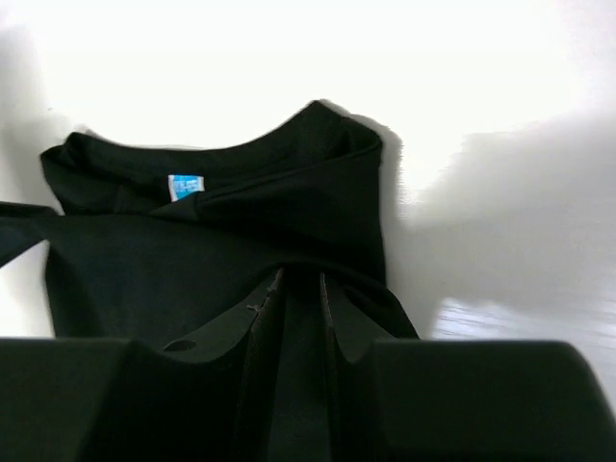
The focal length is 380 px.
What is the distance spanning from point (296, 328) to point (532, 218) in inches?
3.65

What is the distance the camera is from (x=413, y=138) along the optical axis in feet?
0.435

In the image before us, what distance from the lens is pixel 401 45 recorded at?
12.6 centimetres

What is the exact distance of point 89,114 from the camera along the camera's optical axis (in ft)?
0.709

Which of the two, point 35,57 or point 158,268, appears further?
point 35,57

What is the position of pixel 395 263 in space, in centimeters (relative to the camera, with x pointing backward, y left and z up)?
(-15.0, -3.1, -1.4)

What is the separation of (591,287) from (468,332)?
1.72 inches

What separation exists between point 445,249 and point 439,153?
1.38 inches

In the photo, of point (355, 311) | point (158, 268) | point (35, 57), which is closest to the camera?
point (355, 311)

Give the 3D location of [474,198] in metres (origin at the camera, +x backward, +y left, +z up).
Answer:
(-0.128, -0.054, 0.010)

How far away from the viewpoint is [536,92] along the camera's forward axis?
0.366 ft

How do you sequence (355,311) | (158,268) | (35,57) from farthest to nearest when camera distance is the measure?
(35,57), (158,268), (355,311)

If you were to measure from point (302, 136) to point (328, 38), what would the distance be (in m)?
0.036

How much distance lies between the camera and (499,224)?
12.7cm

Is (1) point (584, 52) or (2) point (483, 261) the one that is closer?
(1) point (584, 52)

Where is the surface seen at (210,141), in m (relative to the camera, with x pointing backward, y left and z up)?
(-0.178, 0.050, 0.041)

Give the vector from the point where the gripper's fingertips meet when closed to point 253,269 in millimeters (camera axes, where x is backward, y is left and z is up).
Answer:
(-8, 20, 2)

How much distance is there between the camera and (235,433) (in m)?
0.065

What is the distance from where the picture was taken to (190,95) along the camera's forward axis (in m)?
0.176

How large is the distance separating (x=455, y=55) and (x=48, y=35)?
0.226m

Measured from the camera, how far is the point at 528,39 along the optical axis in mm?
109

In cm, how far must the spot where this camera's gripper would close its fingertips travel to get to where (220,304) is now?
4.7

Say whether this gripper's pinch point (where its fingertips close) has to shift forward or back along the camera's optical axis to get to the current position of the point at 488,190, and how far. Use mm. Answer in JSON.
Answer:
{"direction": "back", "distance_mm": 24}

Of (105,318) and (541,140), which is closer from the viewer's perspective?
(541,140)

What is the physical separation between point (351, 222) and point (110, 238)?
132mm

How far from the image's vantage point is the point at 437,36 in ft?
0.393

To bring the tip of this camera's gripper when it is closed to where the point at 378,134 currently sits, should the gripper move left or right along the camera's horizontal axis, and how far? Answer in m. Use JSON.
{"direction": "right", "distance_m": 0.028}
